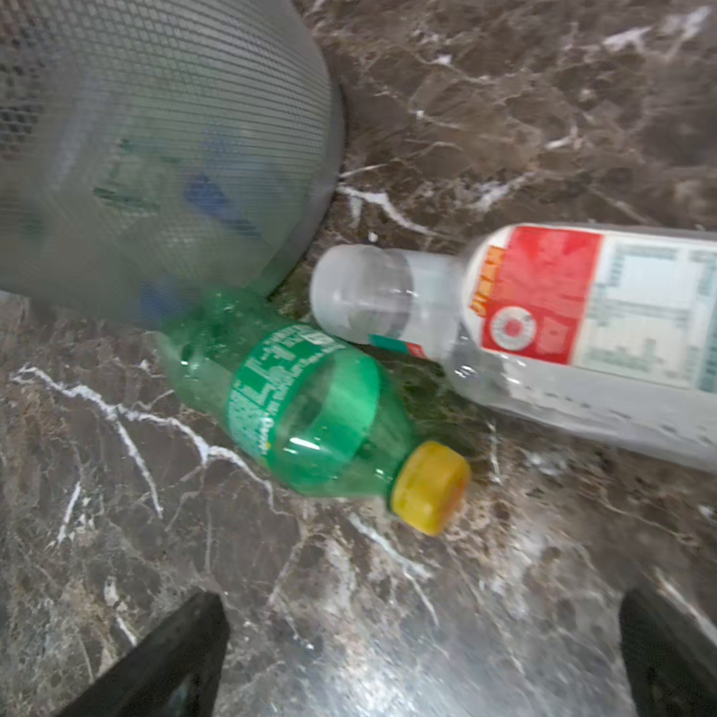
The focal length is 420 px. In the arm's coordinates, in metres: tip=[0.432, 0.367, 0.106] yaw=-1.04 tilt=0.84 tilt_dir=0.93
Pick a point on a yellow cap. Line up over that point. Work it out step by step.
Yellow cap: at (433, 478)
Where the gripper would land: (509, 566)
Offset right in the picture ≈ -0.015 m
Offset up in the picture ≈ 0.030 m
Picture right, in the arm's axes = (cos(yaw), sin(yaw)) = (cos(-1.04), sin(-1.04)) = (0.506, -0.862)
Picture up, in the arm's axes = (-sin(yaw), cos(yaw)) = (0.862, 0.506)
Move = offset right · picture right + offset up · picture up = -0.015 · (0.506, -0.862) + 0.030 · (0.862, 0.506) = (0.018, 0.028) m
Goal = tip + move = (0.432, 0.367) + (0.018, 0.028) = (0.450, 0.395) m
Distance to move = √(0.018² + 0.028²) = 0.033 m
Already lined up (within 0.02 m)? 0.033 ≥ 0.02, so no
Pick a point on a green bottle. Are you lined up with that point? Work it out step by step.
Green bottle: at (307, 404)
Where the gripper would land: (509, 566)
Offset right in the picture ≈ -0.060 m
Offset up in the picture ≈ 0.055 m
Picture right, in the arm's axes = (cos(yaw), sin(yaw)) = (cos(-1.04), sin(-1.04)) = (0.506, -0.862)
Picture up, in the arm's axes = (-sin(yaw), cos(yaw)) = (0.862, 0.506)
Move = offset right · picture right + offset up · picture up = -0.060 · (0.506, -0.862) + 0.055 · (0.862, 0.506) = (0.017, 0.080) m
Goal = tip + move = (0.432, 0.367) + (0.017, 0.080) = (0.449, 0.447) m
Distance to move = √(0.017² + 0.080²) = 0.082 m
Lined up (within 0.02 m)? 0.082 ≥ 0.02, so no
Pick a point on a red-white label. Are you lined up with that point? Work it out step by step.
Red-white label: at (534, 304)
Where the gripper would land: (509, 566)
Offset right in the picture ≈ 0.025 m
Offset up in the picture ≈ 0.077 m
Picture right, in the arm's axes = (cos(yaw), sin(yaw)) = (cos(-1.04), sin(-1.04)) = (0.506, -0.862)
Picture up, in the arm's axes = (-sin(yaw), cos(yaw)) = (0.862, 0.506)
Move = offset right · picture right + offset up · picture up = 0.025 · (0.506, -0.862) + 0.077 · (0.862, 0.506) = (0.079, 0.017) m
Goal = tip + move = (0.432, 0.367) + (0.079, 0.017) = (0.511, 0.384) m
Distance to move = √(0.079² + 0.017²) = 0.081 m
Lined up (within 0.02 m)? 0.081 ≥ 0.02, so no
